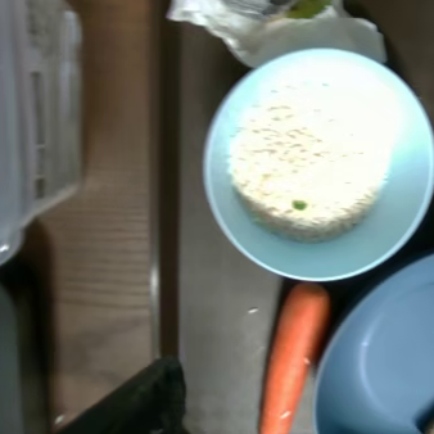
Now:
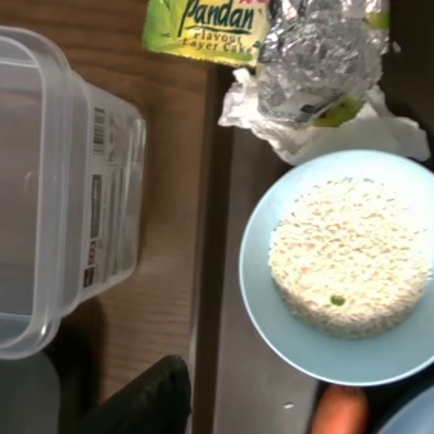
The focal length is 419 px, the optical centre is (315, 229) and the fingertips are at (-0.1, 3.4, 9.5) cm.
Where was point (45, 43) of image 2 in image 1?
out of view
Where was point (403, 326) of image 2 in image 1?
[361, 228]
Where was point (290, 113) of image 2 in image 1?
[256, 5]
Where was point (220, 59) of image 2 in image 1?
out of view
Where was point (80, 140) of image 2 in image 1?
[16, 27]
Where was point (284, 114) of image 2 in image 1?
[250, 6]
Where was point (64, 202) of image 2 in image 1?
[11, 98]
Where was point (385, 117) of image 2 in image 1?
[344, 18]
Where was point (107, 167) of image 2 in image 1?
[45, 63]
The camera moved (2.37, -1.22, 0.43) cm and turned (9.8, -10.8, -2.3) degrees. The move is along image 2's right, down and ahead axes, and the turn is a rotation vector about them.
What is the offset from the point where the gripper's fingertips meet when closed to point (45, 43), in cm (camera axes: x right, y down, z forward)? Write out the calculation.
Match in image 1: out of view, so can't triangulate
Estimated depth ≈ 15.9 cm
Right of the camera ≈ -10.4 cm
Down from the camera ≈ -7.2 cm
From the fingertips = (right, down, depth) − fingertips = (-10.4, -7.2, 15.9) − (-0.1, 3.4, 9.5) = (-10.3, -10.6, 6.4) cm
Between the fingers? no
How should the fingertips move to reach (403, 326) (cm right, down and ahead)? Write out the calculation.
Match in image 1: (361, 228)
Lens distortion: small
With the camera's turn undone = (361, 228) rotated by (-9.8, 10.8, 2.3) degrees = (444, 306)
Disparity in x = 444 − 403 = 41 px
Pixels from centre = 444 − 315 = 129 px
Depth = (focal length × move right − pixels from centre × move ahead) ÷ disparity = (419 × 2.37 − 129 × 0.43) ÷ 41 = (993.03 − 55.47) ÷ 41 = 937.56 ÷ 41 = 22.9 cm
Right of the camera = (x − centre x) × depth ÷ focal length = (403 − 315) × 22.9 ÷ 419 = 4.8 cm
Down from the camera = (y − centre y) × depth ÷ focal length = (326 − 229) × 22.9 ÷ 419 = 5.3 cm
From the fingertips = (right, down, depth) − fingertips = (4.8, 5.3, 22.9) − (-0.1, 3.4, 9.5) = (4.9, 1.9, 13.4) cm
Between the fingers? no
